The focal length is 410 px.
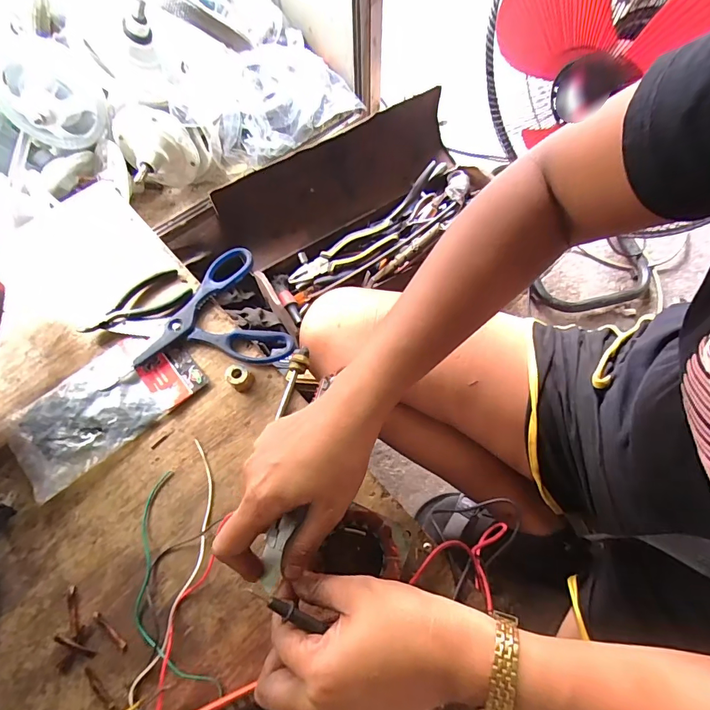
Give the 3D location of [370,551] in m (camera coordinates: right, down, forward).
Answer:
(0.012, 0.151, 0.319)

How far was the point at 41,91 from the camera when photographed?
0.588 meters

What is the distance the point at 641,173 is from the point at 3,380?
0.562 m

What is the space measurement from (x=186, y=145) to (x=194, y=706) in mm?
671

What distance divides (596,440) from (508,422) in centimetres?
8.3

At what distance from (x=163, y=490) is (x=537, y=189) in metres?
0.389

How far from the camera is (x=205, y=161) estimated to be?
2.291 feet

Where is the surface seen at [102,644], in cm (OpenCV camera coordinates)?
(-19.8, 22.6, 32.3)

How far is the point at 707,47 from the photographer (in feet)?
0.650

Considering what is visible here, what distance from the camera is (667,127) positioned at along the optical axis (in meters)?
0.213

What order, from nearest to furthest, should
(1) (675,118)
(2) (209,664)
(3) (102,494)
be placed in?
(1) (675,118) → (2) (209,664) → (3) (102,494)

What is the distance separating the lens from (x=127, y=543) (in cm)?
35.3

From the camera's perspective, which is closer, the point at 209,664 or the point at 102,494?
the point at 209,664

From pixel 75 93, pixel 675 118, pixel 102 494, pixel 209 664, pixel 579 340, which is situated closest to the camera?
pixel 675 118

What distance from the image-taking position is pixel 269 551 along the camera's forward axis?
0.967 ft

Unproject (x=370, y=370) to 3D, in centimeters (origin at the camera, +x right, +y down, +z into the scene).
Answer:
(1.0, 1.0, 27.1)

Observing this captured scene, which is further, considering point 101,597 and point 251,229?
point 251,229

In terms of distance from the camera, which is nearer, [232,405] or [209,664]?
[209,664]

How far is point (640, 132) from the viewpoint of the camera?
22.2cm

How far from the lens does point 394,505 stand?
36.0cm

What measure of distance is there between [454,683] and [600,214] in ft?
1.007

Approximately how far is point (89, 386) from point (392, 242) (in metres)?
0.490

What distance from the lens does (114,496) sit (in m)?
0.369
